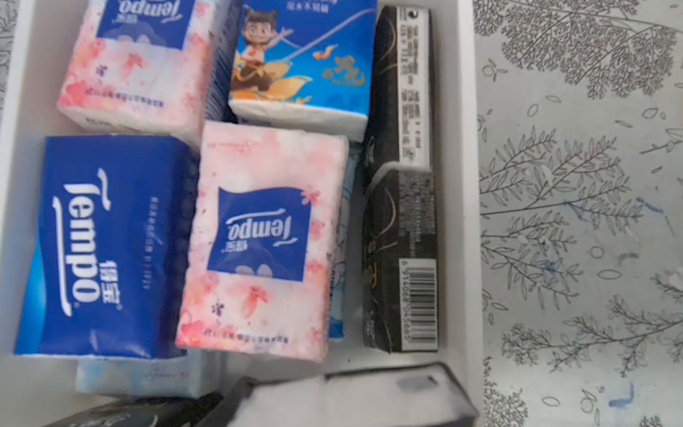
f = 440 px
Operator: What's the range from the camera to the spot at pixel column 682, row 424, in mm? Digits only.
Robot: 189
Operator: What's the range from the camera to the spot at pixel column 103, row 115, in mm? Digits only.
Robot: 162
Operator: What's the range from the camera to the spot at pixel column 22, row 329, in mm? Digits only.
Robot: 149
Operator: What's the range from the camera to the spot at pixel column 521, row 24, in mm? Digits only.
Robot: 231
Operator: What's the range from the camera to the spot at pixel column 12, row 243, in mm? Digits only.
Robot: 151
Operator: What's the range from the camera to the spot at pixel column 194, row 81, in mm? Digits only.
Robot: 160
